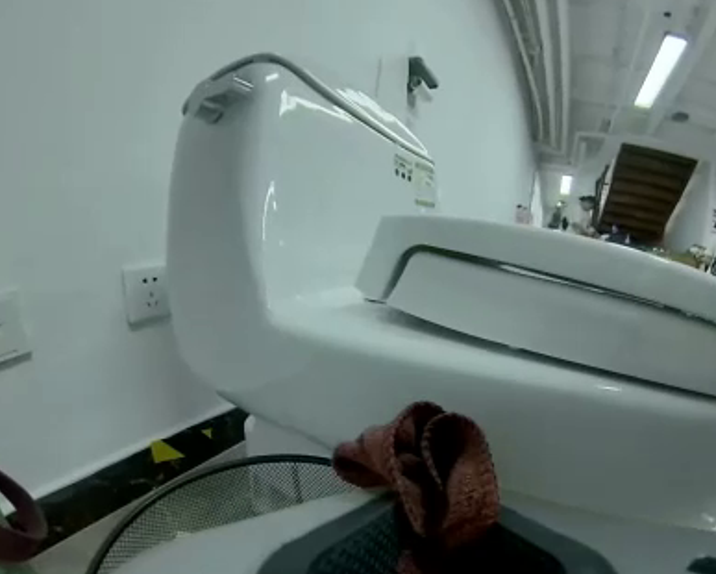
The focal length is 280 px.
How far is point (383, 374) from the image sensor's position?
0.145m

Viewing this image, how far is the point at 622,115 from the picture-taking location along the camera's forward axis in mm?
2378

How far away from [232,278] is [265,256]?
33 millimetres

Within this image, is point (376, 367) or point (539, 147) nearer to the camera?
point (376, 367)

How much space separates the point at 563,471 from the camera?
3.59 inches

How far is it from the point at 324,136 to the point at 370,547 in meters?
0.325

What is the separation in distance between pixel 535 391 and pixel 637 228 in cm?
578.8

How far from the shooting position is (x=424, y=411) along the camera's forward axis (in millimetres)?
95

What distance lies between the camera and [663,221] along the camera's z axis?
3.019m

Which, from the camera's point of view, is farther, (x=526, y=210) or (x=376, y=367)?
(x=526, y=210)

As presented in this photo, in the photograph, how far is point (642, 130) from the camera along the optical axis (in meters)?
2.380

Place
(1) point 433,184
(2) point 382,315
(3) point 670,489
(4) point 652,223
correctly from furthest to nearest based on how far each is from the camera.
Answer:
(4) point 652,223 → (1) point 433,184 → (2) point 382,315 → (3) point 670,489

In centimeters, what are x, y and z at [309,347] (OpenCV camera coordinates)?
(-3.1, 3.7, 17.5)

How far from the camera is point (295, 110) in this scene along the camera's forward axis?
0.254 m

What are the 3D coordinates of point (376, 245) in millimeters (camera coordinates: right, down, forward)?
(13, -30, 204)

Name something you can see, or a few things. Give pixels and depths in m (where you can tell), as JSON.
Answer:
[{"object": "wire bin", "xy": [195, 497]}, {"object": "toilet bowl", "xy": [576, 386], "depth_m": 0.093}, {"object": "cloth", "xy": [422, 478], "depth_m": 0.079}]

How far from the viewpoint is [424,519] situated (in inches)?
2.74

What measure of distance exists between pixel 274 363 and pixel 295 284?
0.235 ft
